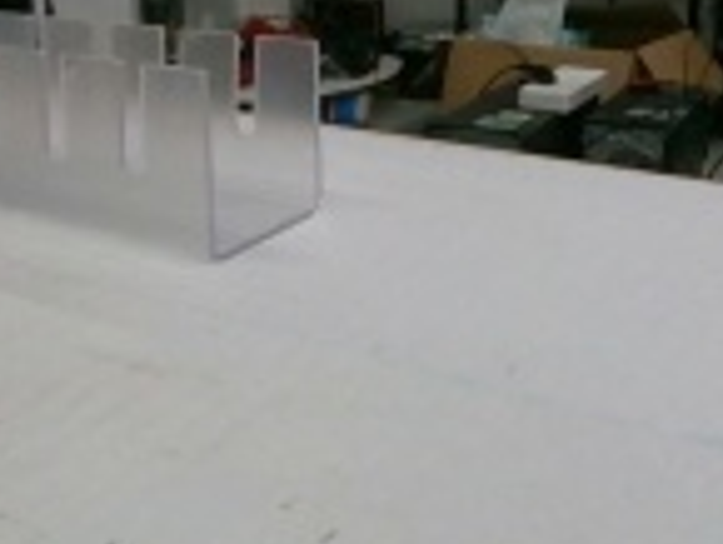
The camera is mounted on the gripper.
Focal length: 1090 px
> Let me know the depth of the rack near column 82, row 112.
about 38.2 centimeters
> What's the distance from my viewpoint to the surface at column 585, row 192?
about 43.7 centimeters
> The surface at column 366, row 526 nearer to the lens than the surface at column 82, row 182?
yes
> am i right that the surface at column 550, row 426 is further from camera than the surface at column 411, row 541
yes
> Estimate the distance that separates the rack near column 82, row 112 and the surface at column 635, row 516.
about 24.2 centimeters
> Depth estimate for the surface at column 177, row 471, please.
about 25.1 centimeters
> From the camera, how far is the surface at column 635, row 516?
about 23.4 centimeters
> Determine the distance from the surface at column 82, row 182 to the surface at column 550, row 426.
about 20.6 centimeters
